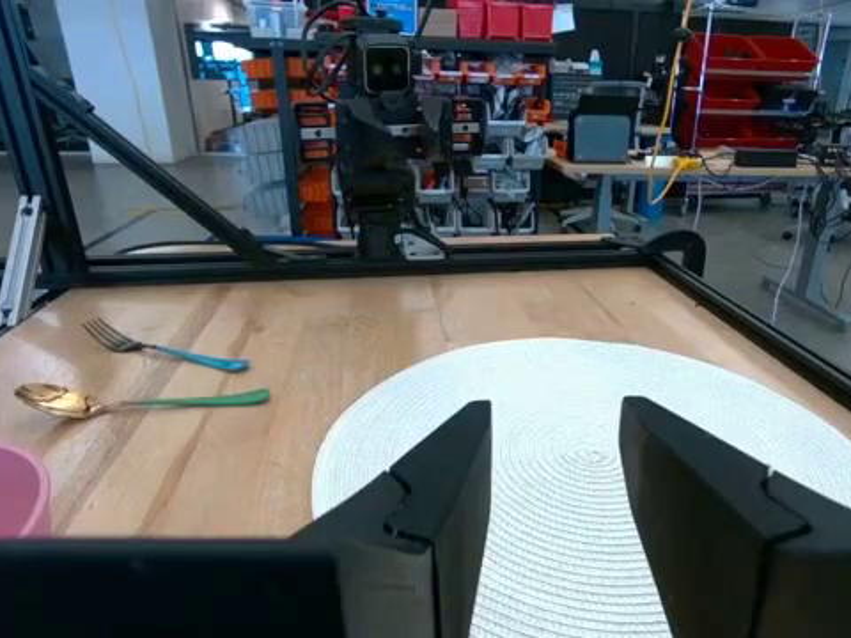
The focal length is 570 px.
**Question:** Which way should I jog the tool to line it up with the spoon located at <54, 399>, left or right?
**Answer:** left

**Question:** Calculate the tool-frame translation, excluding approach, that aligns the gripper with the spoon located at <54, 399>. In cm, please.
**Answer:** 33.2 to the left, then 14.0 down

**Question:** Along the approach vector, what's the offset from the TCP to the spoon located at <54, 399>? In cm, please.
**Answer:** 26.5

